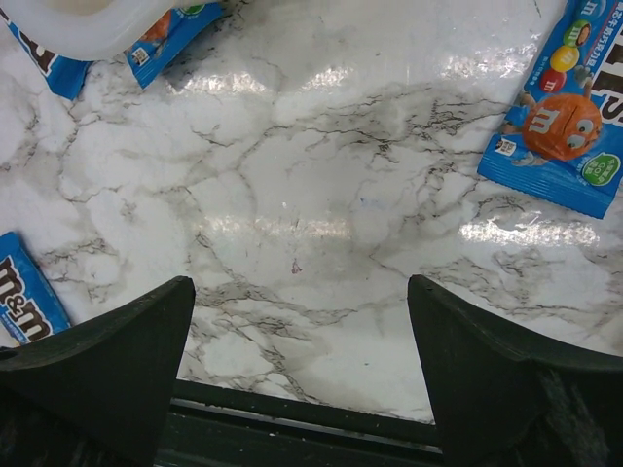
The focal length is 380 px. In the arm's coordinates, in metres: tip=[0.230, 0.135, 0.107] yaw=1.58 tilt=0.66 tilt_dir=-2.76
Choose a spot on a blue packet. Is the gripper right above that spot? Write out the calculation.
Blue packet: pixel (555, 151)
Going straight down, the gripper lands at: (345, 228)
Offset right in the picture ≈ 0.106 m
Offset up in the picture ≈ 0.049 m
Picture right, in the arm's axes = (cos(yaw), sin(yaw)) = (cos(1.58), sin(1.58)) = (-0.009, 1.000)
Picture up, in the arm's axes = (-sin(yaw), cos(yaw)) = (-1.000, -0.009)
Move = offset right × picture right + offset up × picture up = 0.106 × (-0.009, 1.000) + 0.049 × (-1.000, -0.009) = (-0.050, 0.106) m
Goal = tip + move = (0.230, 0.135) + (-0.050, 0.106) = (0.180, 0.241) m
Length of the move = √((-0.050)² + 0.106²) = 0.117 m
Lined up (within 0.02 m)? 0.117 ≥ 0.02, so no
